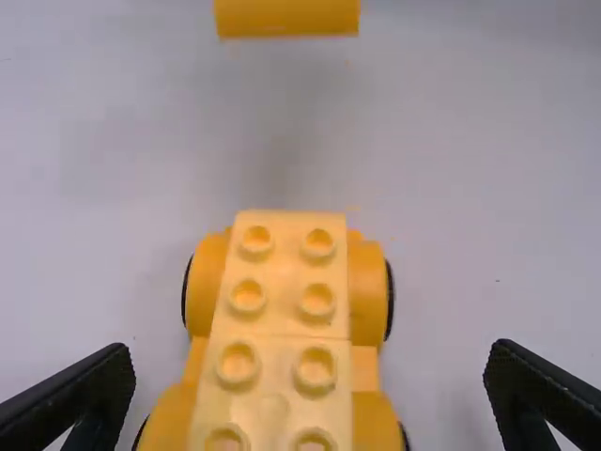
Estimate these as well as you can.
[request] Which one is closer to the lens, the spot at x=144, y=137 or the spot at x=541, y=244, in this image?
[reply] The spot at x=541, y=244.
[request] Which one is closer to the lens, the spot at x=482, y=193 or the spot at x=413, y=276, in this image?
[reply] The spot at x=413, y=276.
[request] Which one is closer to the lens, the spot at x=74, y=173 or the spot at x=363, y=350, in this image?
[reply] The spot at x=363, y=350.
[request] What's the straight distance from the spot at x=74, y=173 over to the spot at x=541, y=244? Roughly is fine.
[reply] 213 mm.
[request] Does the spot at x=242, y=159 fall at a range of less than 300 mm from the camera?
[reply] Yes.
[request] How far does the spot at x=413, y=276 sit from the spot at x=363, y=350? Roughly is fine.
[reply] 52 mm.
